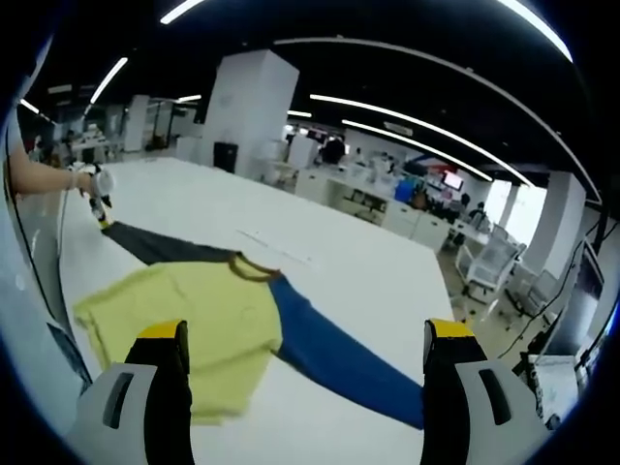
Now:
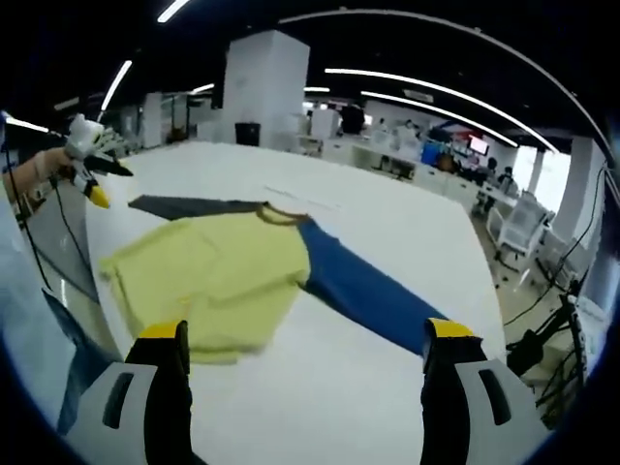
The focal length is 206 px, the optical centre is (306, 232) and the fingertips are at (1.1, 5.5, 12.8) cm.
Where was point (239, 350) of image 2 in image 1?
[221, 413]
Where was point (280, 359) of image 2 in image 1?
[259, 424]
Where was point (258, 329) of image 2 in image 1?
[235, 395]
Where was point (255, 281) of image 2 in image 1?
[229, 346]
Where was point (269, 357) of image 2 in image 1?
[249, 423]
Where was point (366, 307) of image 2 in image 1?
[336, 374]
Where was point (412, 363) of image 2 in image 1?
[385, 426]
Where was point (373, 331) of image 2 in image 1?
[345, 398]
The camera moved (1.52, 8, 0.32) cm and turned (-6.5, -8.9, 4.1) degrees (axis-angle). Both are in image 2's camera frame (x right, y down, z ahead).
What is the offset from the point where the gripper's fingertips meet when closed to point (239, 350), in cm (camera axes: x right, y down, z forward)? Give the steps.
Match in image 1: (221, 413)
Lens distortion: too large to triangulate
Estimated depth ≈ 20.4 cm
Right of the camera ≈ -7.8 cm
Down from the camera ≈ 13.9 cm
From the fingertips = (right, down, depth) − fingertips = (-7.8, 13.9, 20.4) − (1.1, 5.5, 12.8) = (-8.9, 8.4, 7.6) cm
Is that point where the fingertips would close? no
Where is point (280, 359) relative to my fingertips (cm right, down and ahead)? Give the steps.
Match in image 1: (259, 424)
Lens distortion: too large to triangulate
Estimated depth ≈ 20.6 cm
Right of the camera ≈ -3.0 cm
Down from the camera ≈ 14.9 cm
From the fingertips = (right, down, depth) − fingertips = (-3.0, 14.9, 20.6) − (1.1, 5.5, 12.8) = (-4.1, 9.4, 7.8) cm
Is that point where the fingertips would close? no
